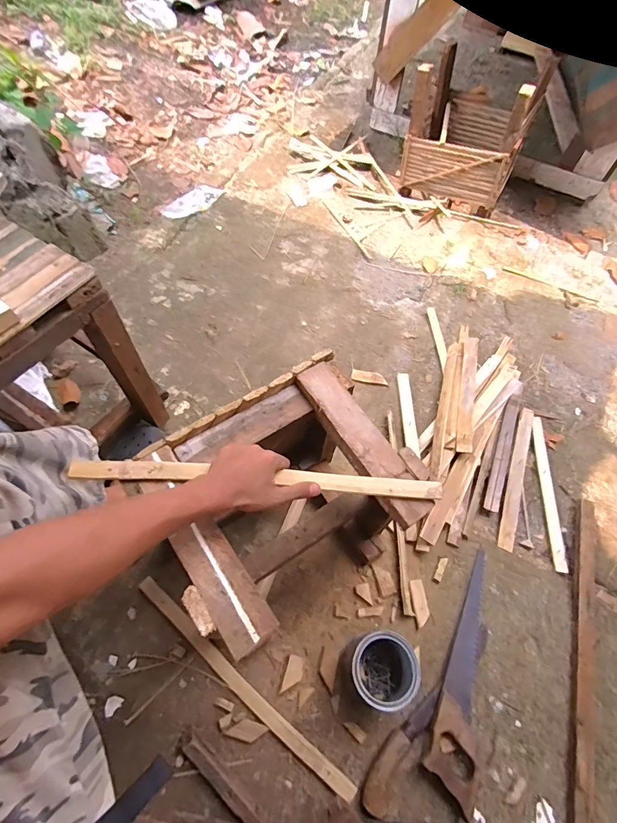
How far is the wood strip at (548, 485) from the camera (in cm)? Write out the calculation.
Edges: (533, 418), (562, 574)
Physical size ≈ 38.0 cm
Size in the image = √((562 − 533)² + (574 − 418)²) = 159 px
Focal length ≈ 400 px
Depth = focal length × physical size ÷ size in the image = 400 × 38.0 ÷ 159 = 95.6 cm
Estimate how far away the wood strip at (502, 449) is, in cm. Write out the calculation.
Edges: (519, 386), (493, 512)
Physical size ≈ 32.4 cm
Size in the image = √((519 − 493)² + (512 − 386)²) = 129 px
Depth = focal length × physical size ÷ size in the image = 400 × 32.4 ÷ 129 = 100.5 cm
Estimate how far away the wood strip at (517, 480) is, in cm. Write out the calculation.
Edges: (529, 410), (503, 550)
Physical size ≈ 34.6 cm
Size in the image = √((529 − 503)² + (550 − 410)²) = 142 px
Depth = focal length × physical size ÷ size in the image = 400 × 34.6 ÷ 142 = 97.5 cm
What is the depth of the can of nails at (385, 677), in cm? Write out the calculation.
Edges: (385, 631), (385, 713)
Physical size ≈ 14.1 cm
Size in the image = 713 − 631 = 82 px
Depth = focal length × physical size ÷ size in the image = 400 × 14.1 ÷ 82 = 68.8 cm
